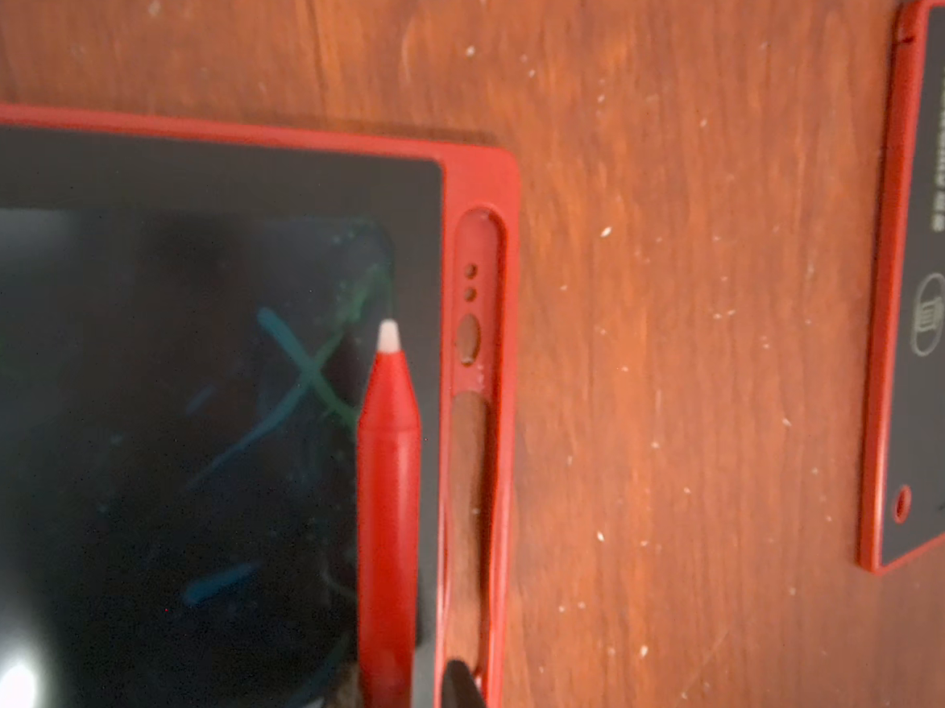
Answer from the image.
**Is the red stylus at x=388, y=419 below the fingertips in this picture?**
Nope.

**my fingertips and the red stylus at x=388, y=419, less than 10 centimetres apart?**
Yep.

